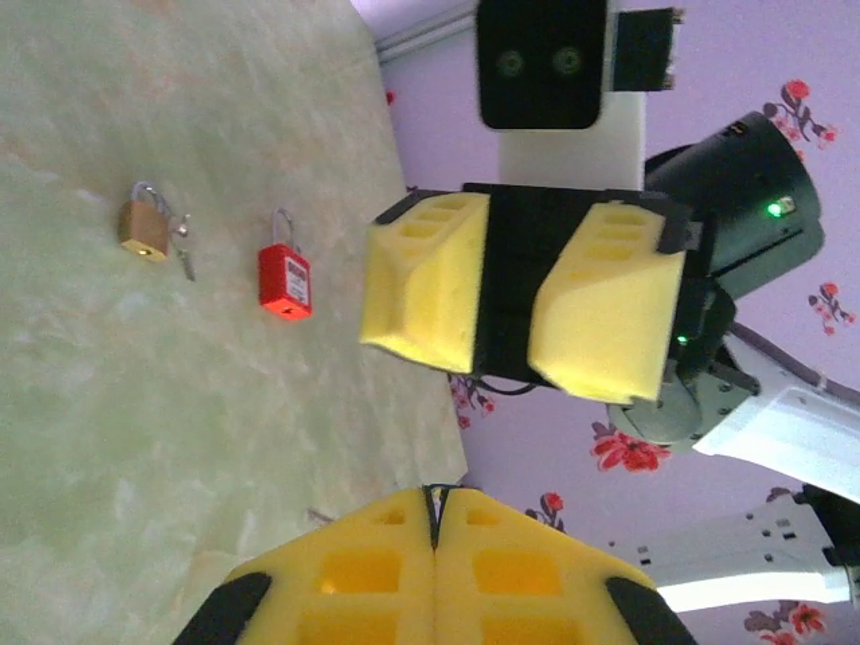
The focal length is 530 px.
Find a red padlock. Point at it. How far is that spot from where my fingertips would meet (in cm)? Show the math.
Where the fingertips would meet: at (436, 487), depth ≈ 9.5 cm
Red padlock: at (285, 272), depth ≈ 37.6 cm
Ahead = object depth − fingertip depth = 37.6 − 9.5 = 28.1 cm
Right of the fingertips ≈ -10.4 cm
Down from the fingertips ≈ -6.5 cm
Total distance = √(ahead² + right² + down²) = √(28.1² + (-10.4)² + (-6.5)²) = 30.7 cm
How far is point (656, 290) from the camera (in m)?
0.113
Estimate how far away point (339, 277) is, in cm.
50.9
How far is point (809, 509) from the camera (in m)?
0.387
